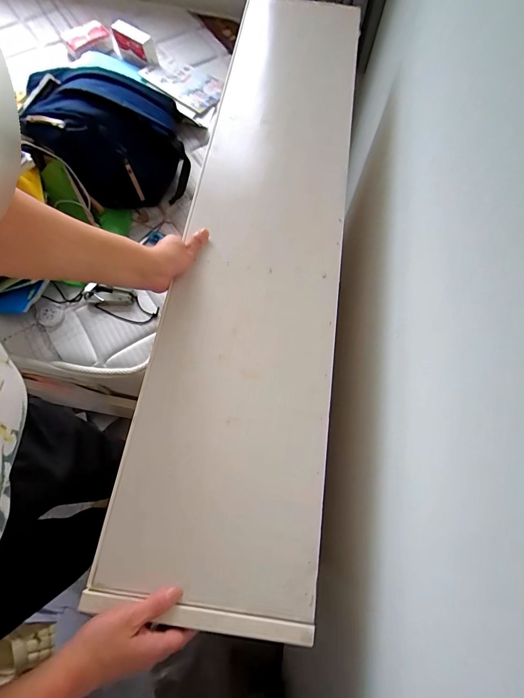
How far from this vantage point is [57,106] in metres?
0.853

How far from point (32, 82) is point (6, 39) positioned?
0.669m

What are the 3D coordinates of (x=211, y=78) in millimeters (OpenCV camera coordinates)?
(-172, -911, 1237)

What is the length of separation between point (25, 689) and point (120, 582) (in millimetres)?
113

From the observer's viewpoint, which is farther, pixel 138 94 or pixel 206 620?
pixel 138 94

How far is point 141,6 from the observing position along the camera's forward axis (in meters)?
1.371

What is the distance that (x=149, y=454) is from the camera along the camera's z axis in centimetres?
43.0

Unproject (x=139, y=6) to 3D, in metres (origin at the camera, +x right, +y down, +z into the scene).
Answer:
(-0.461, -1.273, 1.381)

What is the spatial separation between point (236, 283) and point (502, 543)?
3.899ft

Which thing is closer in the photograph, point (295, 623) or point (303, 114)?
point (295, 623)

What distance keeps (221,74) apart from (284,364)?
4.134 ft

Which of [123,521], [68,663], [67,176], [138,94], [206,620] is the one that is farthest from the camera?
[138,94]

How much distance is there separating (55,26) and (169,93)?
0.547 m

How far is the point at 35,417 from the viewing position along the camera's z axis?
485 millimetres

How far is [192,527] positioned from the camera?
0.408 meters

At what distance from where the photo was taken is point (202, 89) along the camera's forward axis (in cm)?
121.0

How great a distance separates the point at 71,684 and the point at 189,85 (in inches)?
59.66

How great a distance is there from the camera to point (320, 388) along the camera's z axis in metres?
0.478

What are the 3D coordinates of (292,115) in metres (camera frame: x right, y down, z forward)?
(0.090, -0.682, 1.068)

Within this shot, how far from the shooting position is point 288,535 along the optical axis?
0.403m

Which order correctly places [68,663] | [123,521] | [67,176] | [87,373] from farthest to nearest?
[67,176]
[87,373]
[123,521]
[68,663]

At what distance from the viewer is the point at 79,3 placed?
138.6cm

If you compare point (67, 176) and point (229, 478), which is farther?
point (67, 176)
